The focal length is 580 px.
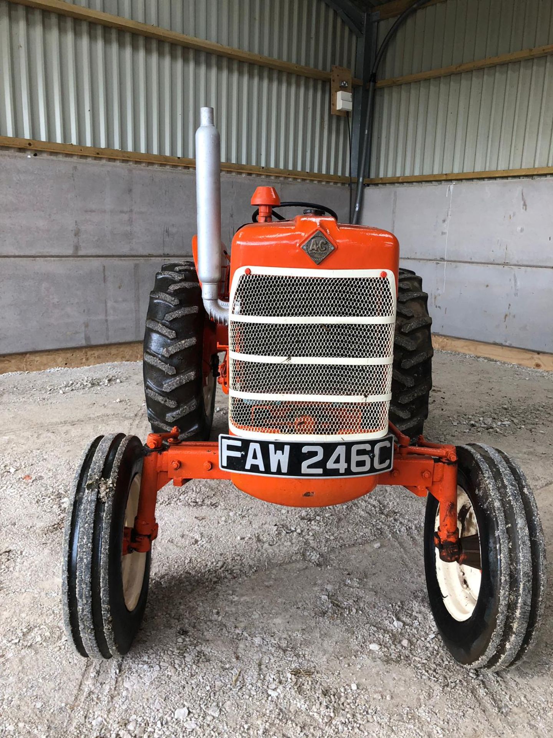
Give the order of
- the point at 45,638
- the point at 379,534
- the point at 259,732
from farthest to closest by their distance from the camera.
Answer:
the point at 379,534, the point at 45,638, the point at 259,732

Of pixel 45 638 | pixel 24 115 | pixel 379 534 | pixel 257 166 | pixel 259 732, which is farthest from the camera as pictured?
pixel 257 166

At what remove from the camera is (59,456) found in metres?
3.50

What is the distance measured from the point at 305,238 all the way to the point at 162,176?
4645 millimetres

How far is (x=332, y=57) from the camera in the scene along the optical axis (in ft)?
23.3

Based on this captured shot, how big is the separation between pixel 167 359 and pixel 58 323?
3.05 metres

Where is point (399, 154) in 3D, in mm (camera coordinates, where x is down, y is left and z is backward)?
(-2673, -1539, -7234)

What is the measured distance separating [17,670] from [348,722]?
3.34 feet

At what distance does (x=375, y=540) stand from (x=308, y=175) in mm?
5380

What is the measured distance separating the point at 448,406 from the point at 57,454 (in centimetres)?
296

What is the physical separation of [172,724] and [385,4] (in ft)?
25.8

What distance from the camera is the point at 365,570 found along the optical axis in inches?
94.3

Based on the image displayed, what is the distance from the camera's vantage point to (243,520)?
9.14 ft

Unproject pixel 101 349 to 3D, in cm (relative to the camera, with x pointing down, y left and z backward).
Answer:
(-19, 176, -583)

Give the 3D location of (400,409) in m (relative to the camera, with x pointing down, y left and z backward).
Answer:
(0.21, -0.65, -3.02)

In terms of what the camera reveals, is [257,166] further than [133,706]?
Yes

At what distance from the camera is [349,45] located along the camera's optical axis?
7.24 meters

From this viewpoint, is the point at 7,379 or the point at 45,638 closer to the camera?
the point at 45,638

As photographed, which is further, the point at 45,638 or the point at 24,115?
the point at 24,115

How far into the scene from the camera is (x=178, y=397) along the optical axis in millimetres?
2889

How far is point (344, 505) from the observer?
2.96m

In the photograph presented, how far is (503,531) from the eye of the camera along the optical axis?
171 cm

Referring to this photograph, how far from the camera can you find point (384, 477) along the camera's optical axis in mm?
1889
